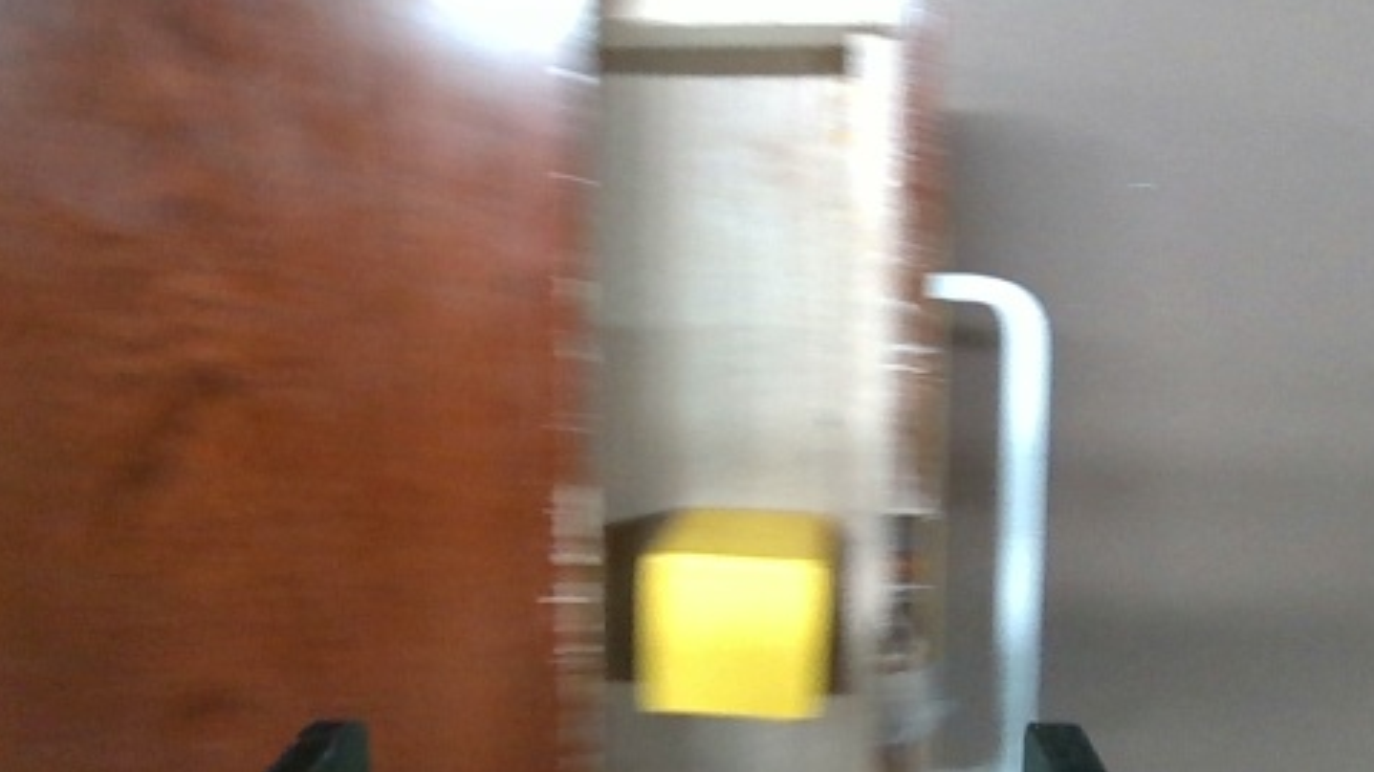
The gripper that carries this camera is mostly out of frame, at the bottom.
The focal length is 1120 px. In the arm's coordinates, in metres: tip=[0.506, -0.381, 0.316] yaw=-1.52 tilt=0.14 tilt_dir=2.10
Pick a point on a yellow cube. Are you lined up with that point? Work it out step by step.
Yellow cube: at (738, 586)
Where the gripper would land: (807, 443)
Offset right in the image ≈ -0.018 m
Offset up in the image ≈ -0.034 m
Image right, in the arm's axes = (cos(yaw), sin(yaw)) = (cos(-1.52), sin(-1.52)) = (0.051, -0.999)
Image up, in the arm's axes = (-sin(yaw), cos(yaw)) = (0.999, 0.051)
Move = offset right × image right + offset up × image up = -0.018 × (0.051, -0.999) + (-0.034) × (0.999, 0.051) = (-0.035, 0.016) m
New position = tip + move = (0.506, -0.381) + (-0.035, 0.016) = (0.471, -0.365) m
Distance to move = √((-0.035)² + 0.016²) = 0.038 m
Lined up (within 0.02 m)? 0.038 ≥ 0.02, so no
